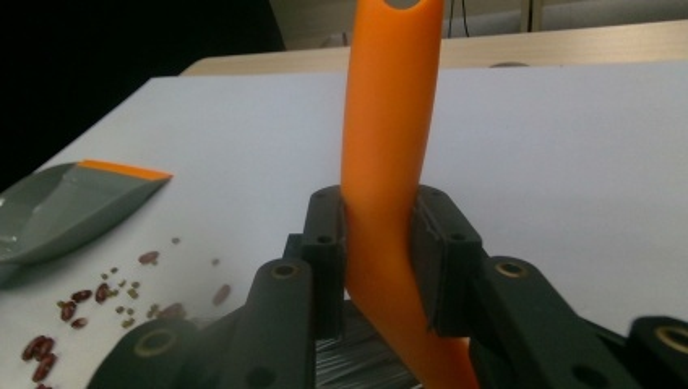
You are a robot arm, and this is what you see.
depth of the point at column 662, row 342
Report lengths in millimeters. About 53 millimeters.
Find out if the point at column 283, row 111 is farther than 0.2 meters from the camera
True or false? True.
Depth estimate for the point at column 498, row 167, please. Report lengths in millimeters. About 238 millimeters.
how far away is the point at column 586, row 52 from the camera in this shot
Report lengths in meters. About 0.323 meters.
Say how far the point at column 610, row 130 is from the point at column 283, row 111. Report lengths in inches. About 11.4 inches.
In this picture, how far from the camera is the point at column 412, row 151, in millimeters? About 83 millimeters.
